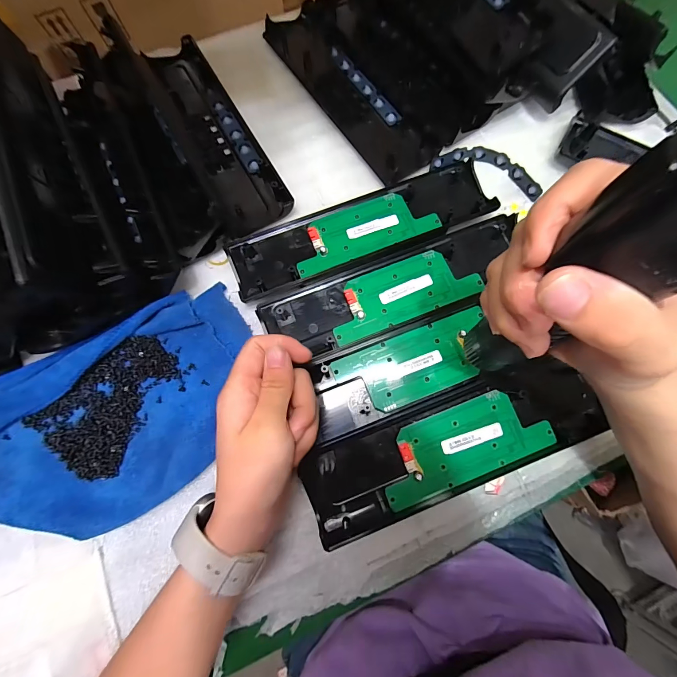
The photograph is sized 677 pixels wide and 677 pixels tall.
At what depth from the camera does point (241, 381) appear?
226 millimetres

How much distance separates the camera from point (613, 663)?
221mm

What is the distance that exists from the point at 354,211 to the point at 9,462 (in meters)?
0.350

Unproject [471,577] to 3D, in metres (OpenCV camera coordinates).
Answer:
(0.134, 0.239, 0.353)

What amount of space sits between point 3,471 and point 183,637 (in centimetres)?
19.6

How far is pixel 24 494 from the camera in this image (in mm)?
272

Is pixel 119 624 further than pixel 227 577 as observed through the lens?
Yes

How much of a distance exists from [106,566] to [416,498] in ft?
0.774

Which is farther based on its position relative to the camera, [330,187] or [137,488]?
[330,187]

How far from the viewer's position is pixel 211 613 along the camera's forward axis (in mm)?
214

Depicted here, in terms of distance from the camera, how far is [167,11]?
723 millimetres

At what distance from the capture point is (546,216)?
126 millimetres

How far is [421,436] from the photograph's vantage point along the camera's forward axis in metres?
0.271

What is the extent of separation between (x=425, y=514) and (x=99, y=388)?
283 millimetres

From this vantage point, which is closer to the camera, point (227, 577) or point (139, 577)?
point (227, 577)

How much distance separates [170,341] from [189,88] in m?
0.284

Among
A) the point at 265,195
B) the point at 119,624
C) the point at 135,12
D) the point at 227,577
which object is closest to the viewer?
the point at 227,577

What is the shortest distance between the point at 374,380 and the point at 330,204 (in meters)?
0.180

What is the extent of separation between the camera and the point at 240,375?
22.8 centimetres

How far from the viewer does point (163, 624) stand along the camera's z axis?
208mm

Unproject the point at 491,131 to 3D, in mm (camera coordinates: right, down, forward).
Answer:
(160, -217, 356)

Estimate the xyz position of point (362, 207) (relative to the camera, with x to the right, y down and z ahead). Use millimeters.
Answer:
(23, -125, 331)

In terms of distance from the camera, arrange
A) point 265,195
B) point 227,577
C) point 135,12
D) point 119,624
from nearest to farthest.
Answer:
point 227,577, point 119,624, point 265,195, point 135,12
